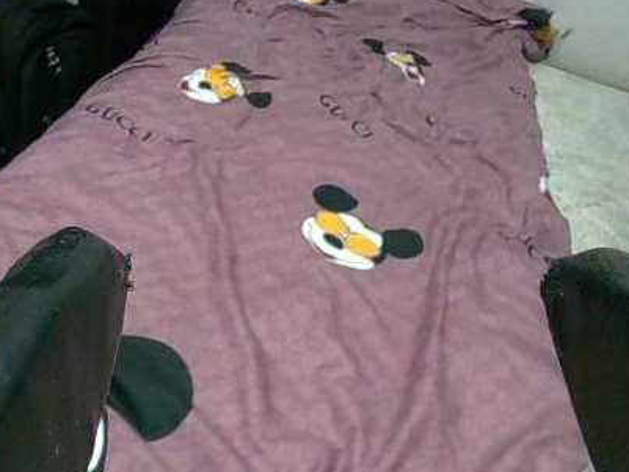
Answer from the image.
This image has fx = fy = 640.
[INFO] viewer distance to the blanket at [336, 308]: 622 millimeters.
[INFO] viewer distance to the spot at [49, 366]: 68 millimeters.
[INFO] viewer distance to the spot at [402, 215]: 771 millimeters.
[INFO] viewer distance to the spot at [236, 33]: 1015 millimeters.
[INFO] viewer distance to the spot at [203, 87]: 888 millimeters.
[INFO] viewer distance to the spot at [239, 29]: 1030 millimeters.
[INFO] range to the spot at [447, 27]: 1225 millimeters.
